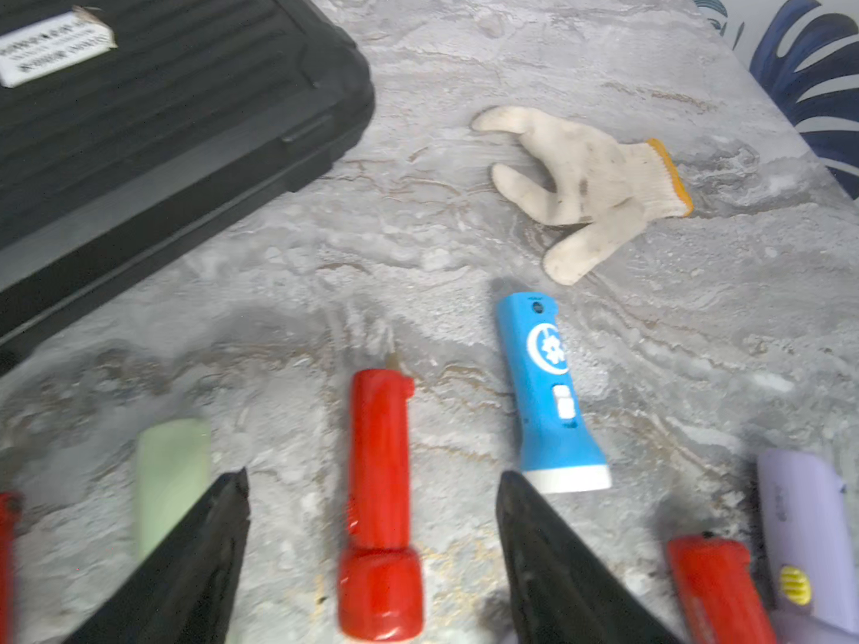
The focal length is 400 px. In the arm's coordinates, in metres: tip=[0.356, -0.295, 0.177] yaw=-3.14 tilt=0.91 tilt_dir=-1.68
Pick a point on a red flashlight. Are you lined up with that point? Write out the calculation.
Red flashlight: at (379, 458)
Spot straight below the gripper: (336, 478)
Offset right in the picture ≈ 0.021 m
Offset up in the picture ≈ 0.010 m
Picture right, in the arm's axes = (cos(yaw), sin(yaw)) = (cos(-3.14), sin(-3.14)) = (-1.000, -0.002)
Picture up, in the arm's axes = (-sin(yaw), cos(yaw)) = (0.002, -1.000)
Move = offset right · picture right + offset up · picture up = 0.021 · (-1.000, -0.002) + 0.010 · (0.002, -1.000) = (-0.021, -0.010) m
Target = tip + move = (0.356, -0.295) + (-0.021, -0.010) = (0.335, -0.305) m
Distance to move = √((-0.021)² + (-0.010)²) = 0.023 m
Lined up (within 0.02 m)? 0.023 ≥ 0.02, so no
